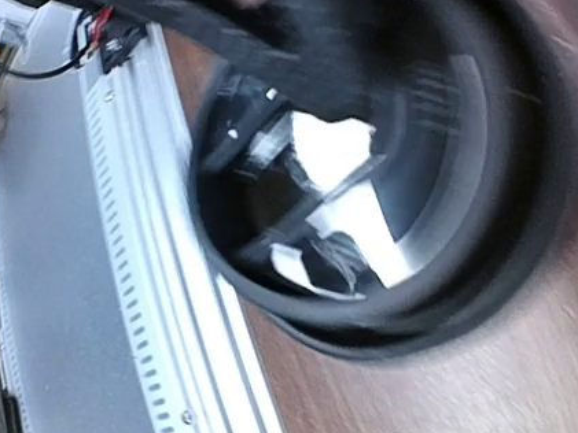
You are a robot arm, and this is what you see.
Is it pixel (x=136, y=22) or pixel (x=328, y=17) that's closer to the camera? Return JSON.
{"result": "pixel (x=328, y=17)"}
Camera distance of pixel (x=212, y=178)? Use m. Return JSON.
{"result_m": 0.100}
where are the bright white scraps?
inside the round black container
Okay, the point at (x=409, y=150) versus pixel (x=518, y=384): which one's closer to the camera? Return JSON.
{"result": "point at (x=409, y=150)"}
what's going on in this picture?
a blurry close-up looks into a round black container with white scraps and other bits inside, on a brown wood-look surface beside a silver metal frame.
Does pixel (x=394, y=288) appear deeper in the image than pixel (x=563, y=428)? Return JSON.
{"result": false}
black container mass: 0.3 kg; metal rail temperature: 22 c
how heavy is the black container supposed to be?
the black container's mass is given as 0.3 kg.
